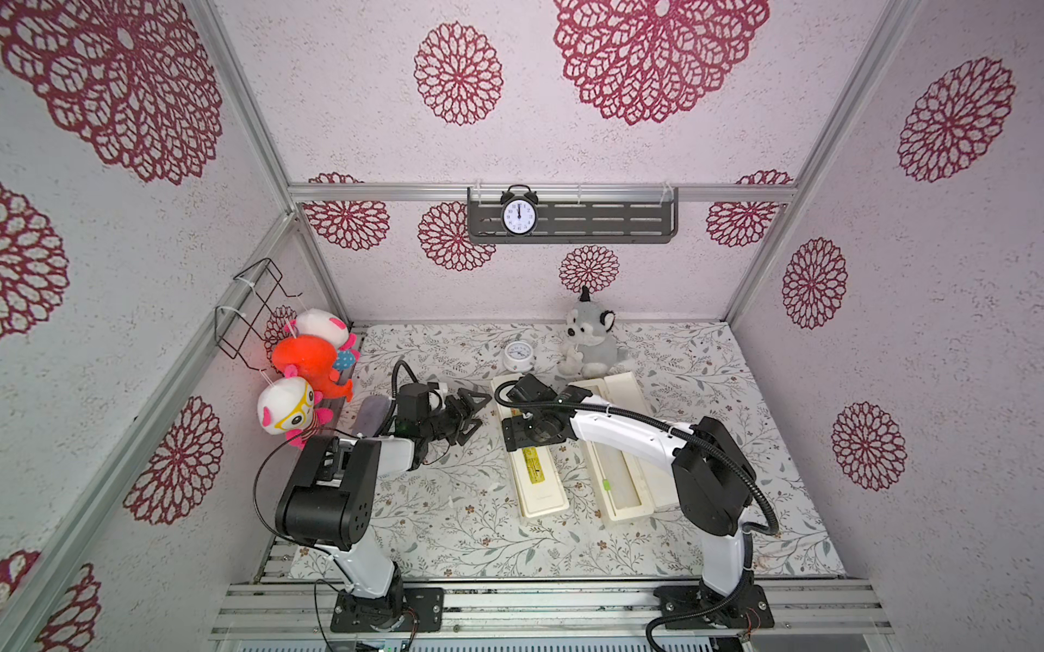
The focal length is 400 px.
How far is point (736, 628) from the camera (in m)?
0.73
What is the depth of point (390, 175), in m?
0.93
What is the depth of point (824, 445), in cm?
90.8
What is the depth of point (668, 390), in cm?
108.6
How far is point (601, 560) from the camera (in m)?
0.81
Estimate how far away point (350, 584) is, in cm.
60.6
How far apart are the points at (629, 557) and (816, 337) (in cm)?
65.7
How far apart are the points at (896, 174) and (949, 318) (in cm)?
28.0
